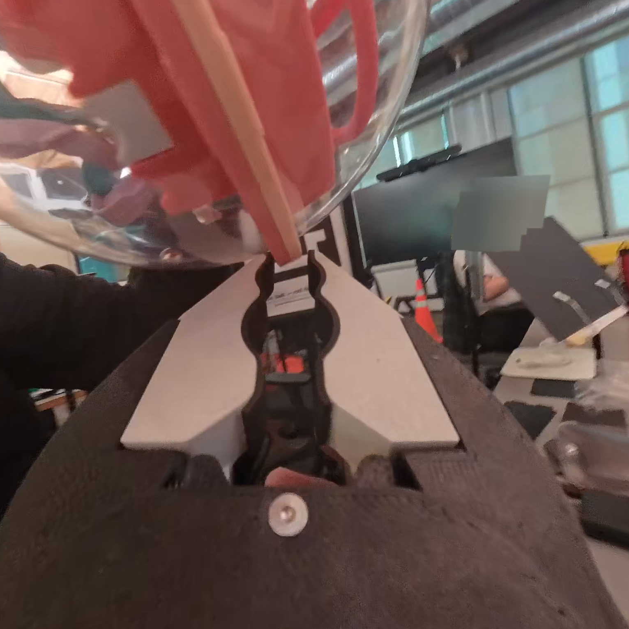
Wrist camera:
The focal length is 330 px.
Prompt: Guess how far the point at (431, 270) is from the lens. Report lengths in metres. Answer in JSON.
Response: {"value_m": 3.83}

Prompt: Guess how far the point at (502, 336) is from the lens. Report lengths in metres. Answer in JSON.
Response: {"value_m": 1.97}

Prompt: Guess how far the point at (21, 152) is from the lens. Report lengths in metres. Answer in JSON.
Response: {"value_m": 0.07}

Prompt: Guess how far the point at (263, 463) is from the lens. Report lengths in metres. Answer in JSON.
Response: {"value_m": 1.62}

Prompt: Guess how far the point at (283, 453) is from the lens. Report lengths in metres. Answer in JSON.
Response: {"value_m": 1.79}

